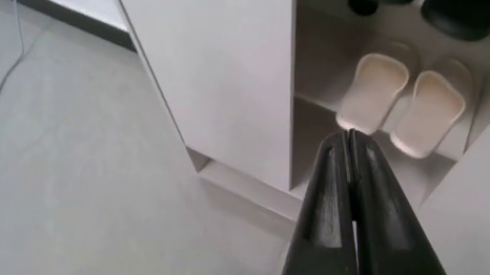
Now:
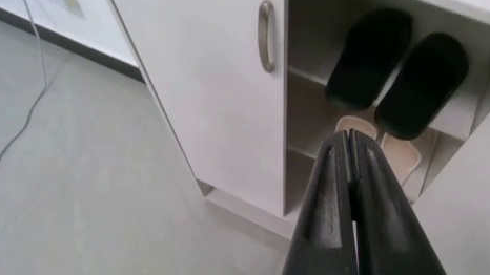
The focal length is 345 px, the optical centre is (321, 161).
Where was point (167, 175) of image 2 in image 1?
[155, 150]
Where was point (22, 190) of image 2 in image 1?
out of view
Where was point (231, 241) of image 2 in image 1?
[226, 224]
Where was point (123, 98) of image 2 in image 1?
[108, 67]
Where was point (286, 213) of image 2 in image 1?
[292, 187]
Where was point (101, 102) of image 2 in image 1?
[84, 71]
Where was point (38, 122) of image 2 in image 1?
[11, 92]
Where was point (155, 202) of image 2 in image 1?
[139, 179]
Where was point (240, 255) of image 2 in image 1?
[236, 239]
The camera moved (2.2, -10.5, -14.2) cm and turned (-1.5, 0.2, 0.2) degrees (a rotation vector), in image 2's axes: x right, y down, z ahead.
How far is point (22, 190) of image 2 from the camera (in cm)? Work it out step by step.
Match in image 1: out of view, so can't triangulate
Depth ≈ 111.2 cm
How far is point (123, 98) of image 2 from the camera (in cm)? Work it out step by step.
Match in image 1: (108, 67)
Lens distortion: small
Without the rotation = (108, 67) rotated by (1.5, -0.2, -0.2) degrees = (104, 58)
Shift in y = 58 - 98 = -40 px
Pixels from centre = 58 - 161 = -103 px
Depth = (focal length × move down - pixels from centre × move ahead) / shift = (345 × (-10.5) - (-103) × (-14.2)) / (-40) = (-3622.5 - 1462.6) / (-40) = -5085.1 / (-40) = 127.1 cm
